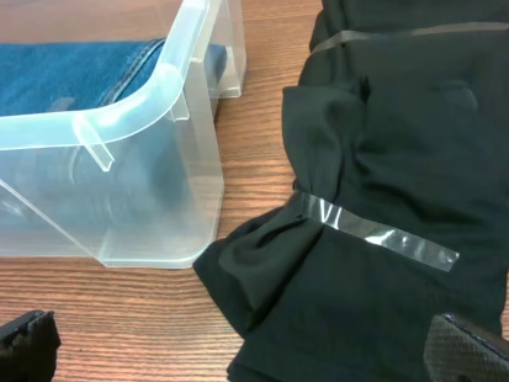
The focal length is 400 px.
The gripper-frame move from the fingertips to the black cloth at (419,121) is 10.2 centimetres to the right, 1.0 centimetres up and 15.6 centimetres forward.
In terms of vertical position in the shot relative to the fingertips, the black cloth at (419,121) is further up.
